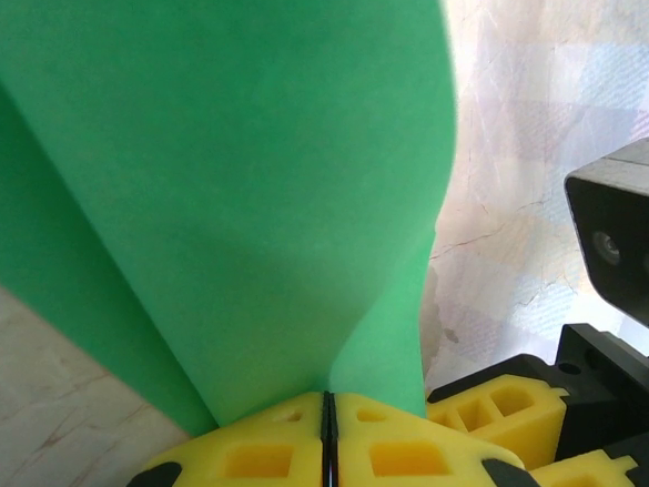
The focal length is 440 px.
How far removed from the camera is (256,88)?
66 mm

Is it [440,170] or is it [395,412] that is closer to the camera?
[395,412]

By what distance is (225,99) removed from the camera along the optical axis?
0.209 ft

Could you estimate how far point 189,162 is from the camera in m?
0.062

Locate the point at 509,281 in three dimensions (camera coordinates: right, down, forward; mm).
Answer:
(73, 15, 171)

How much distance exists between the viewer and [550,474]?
0.100m

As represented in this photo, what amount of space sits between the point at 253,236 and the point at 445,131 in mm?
58

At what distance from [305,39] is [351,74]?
12 millimetres

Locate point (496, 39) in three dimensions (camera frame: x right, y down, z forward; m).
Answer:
(0.043, -0.052, 0.110)

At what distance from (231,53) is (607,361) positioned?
0.136 meters

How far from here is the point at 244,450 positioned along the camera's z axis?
0.229 ft

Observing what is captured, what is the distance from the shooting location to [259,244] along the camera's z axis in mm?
75

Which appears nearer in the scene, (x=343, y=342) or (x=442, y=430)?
(x=442, y=430)

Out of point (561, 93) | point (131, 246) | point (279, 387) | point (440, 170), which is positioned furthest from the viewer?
point (561, 93)

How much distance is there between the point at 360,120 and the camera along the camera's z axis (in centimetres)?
8.3

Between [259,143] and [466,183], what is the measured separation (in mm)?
71

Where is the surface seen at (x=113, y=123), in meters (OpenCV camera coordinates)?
(-0.026, -0.015, 0.054)

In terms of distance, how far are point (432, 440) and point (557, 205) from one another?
0.157 metres

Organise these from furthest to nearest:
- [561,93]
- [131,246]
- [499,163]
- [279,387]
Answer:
[561,93] > [499,163] > [279,387] > [131,246]

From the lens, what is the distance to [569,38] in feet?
0.477

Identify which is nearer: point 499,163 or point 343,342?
point 343,342

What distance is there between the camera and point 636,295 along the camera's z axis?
120 millimetres

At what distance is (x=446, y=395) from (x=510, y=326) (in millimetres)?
71
